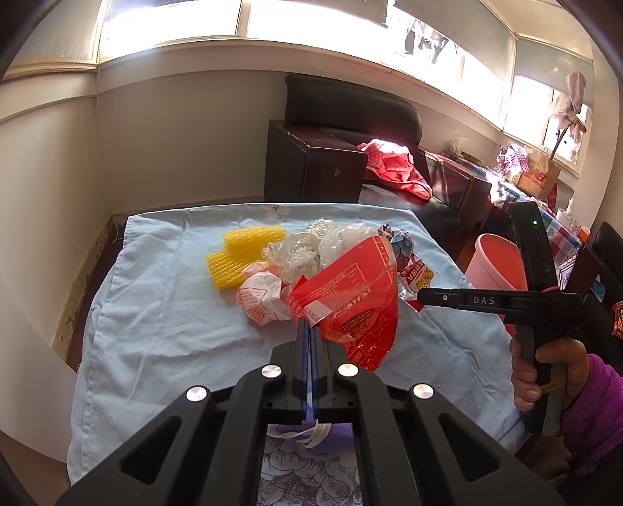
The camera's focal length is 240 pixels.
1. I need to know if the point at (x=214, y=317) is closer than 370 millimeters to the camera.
Yes.
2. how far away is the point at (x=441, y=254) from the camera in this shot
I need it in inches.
14.1 inches.
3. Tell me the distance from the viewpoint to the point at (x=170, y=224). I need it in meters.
0.322 meters.
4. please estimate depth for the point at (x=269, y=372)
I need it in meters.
0.075 meters.
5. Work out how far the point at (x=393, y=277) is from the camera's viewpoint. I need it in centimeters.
13.3 centimeters.
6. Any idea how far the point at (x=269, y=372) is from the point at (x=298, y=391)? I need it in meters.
0.012 meters.
